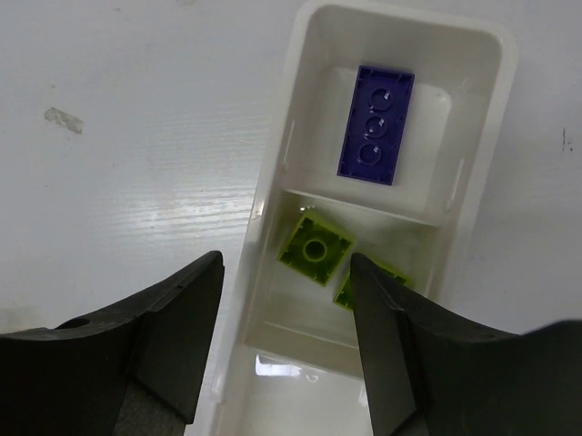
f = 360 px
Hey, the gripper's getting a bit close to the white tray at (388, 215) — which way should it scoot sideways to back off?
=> left
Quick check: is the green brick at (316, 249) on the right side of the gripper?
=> Yes
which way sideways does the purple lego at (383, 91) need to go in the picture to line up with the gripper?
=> left
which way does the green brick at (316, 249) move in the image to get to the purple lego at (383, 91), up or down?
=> up
